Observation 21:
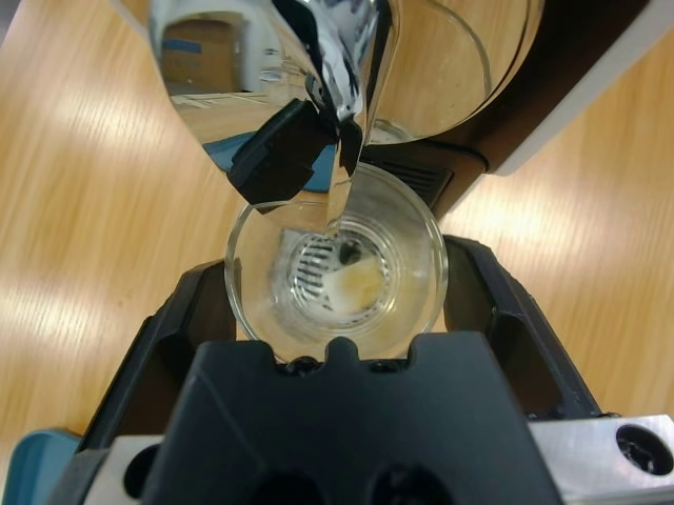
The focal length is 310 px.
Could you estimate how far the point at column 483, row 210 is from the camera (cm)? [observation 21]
20.5 centimeters.

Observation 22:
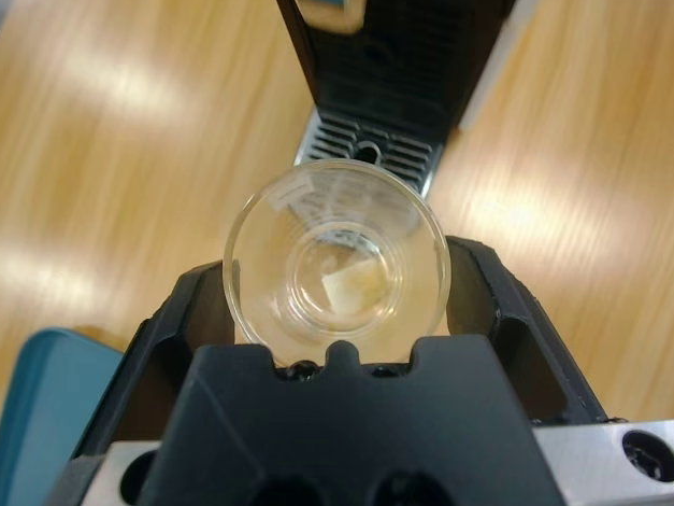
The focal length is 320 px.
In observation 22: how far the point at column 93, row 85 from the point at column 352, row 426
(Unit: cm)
33.1 centimeters.

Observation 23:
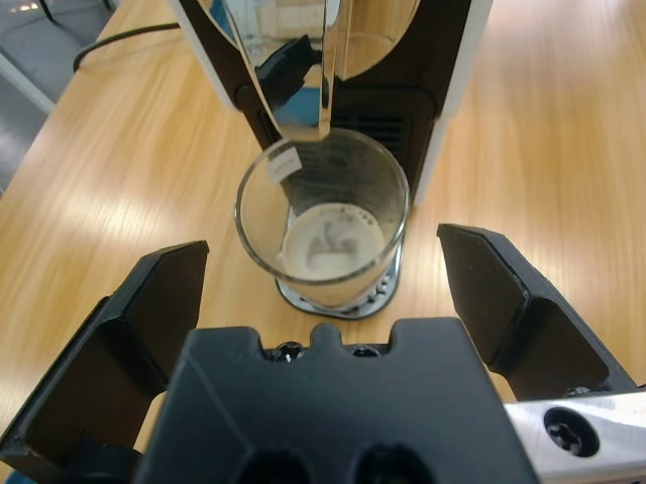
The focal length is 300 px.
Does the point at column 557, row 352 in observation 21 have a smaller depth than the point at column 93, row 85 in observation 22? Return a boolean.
True

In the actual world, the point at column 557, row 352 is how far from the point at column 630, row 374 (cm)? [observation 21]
17.7 centimeters.

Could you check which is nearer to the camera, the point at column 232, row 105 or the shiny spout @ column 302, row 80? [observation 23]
The shiny spout @ column 302, row 80.

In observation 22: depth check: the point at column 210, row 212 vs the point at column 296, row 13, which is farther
The point at column 210, row 212.

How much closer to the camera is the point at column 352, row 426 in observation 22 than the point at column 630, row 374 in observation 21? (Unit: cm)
14.1 centimeters.

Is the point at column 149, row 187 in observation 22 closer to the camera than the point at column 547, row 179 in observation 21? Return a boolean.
False

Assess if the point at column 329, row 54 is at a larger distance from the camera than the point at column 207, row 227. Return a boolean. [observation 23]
False

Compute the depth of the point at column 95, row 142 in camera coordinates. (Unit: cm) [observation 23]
30.3 centimeters.

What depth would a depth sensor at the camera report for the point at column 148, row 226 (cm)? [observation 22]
24.2 centimeters.

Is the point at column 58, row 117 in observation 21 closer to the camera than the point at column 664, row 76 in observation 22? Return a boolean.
False

